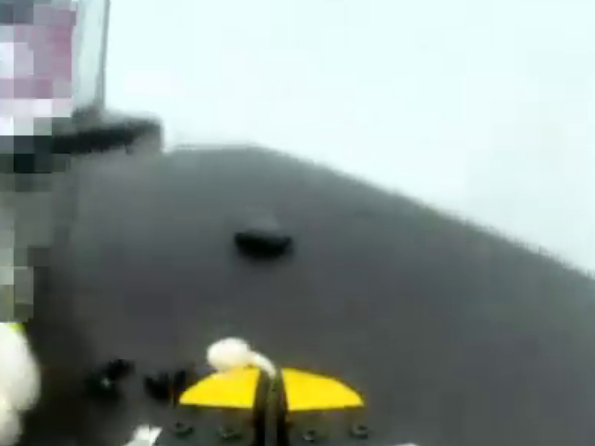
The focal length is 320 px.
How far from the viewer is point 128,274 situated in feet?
0.825

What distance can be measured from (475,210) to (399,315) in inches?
12.40

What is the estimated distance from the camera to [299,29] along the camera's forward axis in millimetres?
622

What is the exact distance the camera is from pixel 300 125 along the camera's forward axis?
2.318ft

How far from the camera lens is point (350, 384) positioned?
174mm

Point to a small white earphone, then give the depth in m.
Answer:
[233,353], 0.117 m

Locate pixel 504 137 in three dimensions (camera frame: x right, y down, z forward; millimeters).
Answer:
(307, -124, 393)

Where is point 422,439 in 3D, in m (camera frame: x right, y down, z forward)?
(0.070, 0.116, 0.136)

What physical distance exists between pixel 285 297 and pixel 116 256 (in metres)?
0.168

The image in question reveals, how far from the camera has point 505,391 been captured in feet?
0.531

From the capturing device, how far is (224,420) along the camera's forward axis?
0.072 meters

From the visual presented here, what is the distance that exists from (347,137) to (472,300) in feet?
1.434

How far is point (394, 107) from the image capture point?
525 mm

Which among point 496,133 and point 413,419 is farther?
point 496,133

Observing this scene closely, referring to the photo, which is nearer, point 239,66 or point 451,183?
point 451,183

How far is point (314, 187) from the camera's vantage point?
54.3cm

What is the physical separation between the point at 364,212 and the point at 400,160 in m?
0.158

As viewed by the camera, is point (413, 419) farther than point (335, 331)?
No
